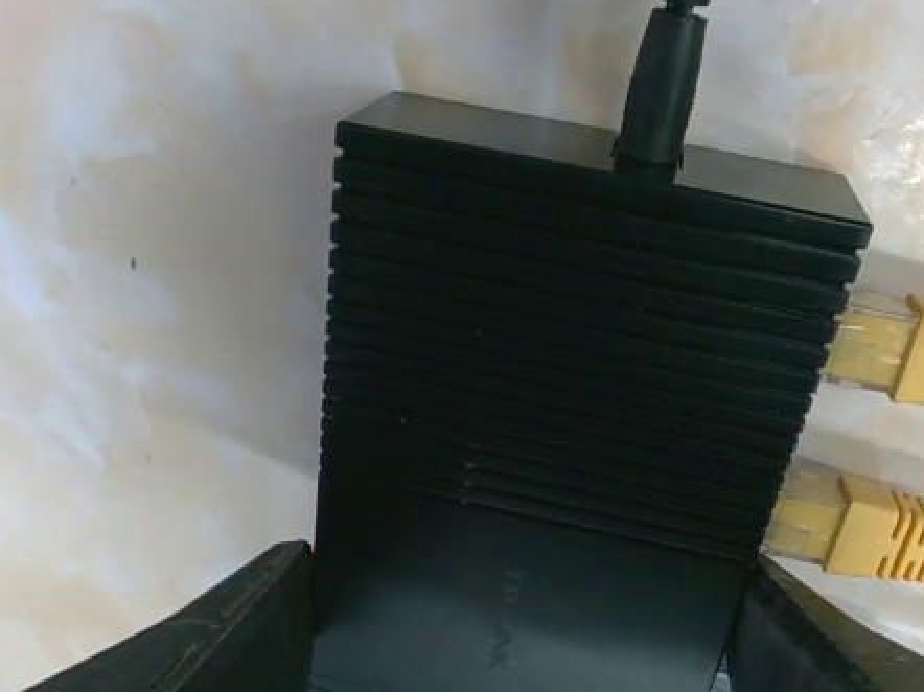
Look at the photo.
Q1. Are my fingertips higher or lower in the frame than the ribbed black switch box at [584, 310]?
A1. Lower

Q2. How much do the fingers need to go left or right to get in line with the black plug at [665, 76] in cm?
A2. Right 1.8 centimetres

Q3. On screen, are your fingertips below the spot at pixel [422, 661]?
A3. No

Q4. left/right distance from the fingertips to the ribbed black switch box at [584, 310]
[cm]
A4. Right 0.9 centimetres

